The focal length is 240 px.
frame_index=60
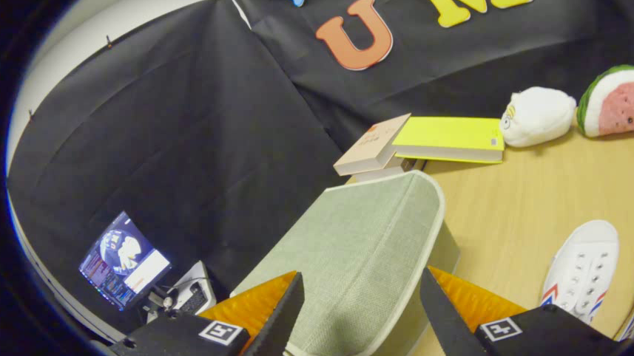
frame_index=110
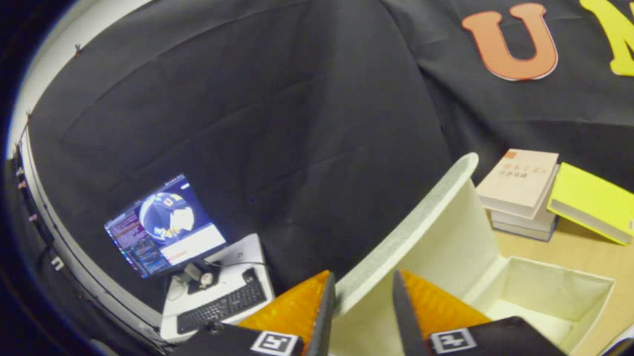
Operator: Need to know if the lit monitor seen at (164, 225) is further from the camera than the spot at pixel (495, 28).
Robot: yes
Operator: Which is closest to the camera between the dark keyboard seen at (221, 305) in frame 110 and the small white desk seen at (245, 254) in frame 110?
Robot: the dark keyboard
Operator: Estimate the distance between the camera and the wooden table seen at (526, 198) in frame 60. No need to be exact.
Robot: 27 cm
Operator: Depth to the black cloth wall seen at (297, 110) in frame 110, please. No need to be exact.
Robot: 88 cm
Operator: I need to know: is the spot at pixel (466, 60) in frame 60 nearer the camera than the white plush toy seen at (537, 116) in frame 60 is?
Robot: no
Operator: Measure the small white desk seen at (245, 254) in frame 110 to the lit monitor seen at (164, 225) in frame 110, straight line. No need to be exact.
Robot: 35 cm
